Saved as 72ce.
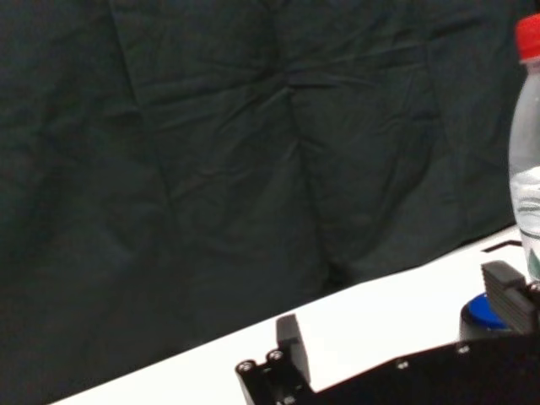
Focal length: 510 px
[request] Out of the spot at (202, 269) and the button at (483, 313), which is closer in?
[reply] The button at (483, 313).
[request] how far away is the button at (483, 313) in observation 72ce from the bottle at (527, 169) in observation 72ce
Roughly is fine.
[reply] Approximately 17 centimeters.
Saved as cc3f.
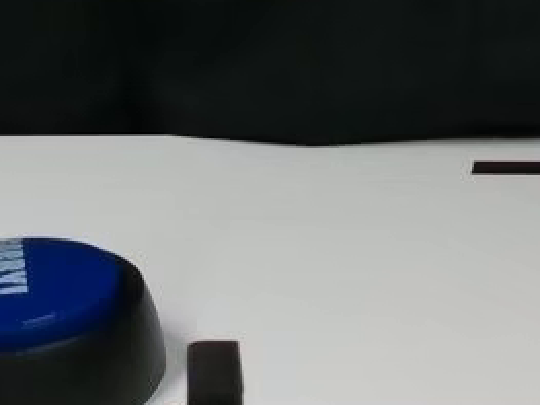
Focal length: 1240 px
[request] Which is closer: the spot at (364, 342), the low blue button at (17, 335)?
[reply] The low blue button at (17, 335).
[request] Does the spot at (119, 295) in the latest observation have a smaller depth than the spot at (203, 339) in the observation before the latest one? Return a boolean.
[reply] True
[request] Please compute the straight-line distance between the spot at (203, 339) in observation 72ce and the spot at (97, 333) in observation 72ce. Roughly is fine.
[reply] Approximately 11 centimeters.
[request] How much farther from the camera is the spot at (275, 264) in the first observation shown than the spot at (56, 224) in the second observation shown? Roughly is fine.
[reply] 9 centimeters.
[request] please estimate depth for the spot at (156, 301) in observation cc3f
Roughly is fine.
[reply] Approximately 42 centimeters.
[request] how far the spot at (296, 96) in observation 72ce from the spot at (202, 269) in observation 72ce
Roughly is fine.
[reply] Approximately 22 centimeters.
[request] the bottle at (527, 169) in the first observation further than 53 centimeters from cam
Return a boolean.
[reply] False
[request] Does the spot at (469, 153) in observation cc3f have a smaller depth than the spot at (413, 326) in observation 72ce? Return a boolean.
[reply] False
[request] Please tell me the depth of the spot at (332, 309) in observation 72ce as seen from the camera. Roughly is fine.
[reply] Approximately 56 centimeters.
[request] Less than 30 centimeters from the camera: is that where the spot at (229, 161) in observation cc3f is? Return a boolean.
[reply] False
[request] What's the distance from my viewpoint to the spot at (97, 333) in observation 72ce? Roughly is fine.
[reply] Approximately 52 centimeters.
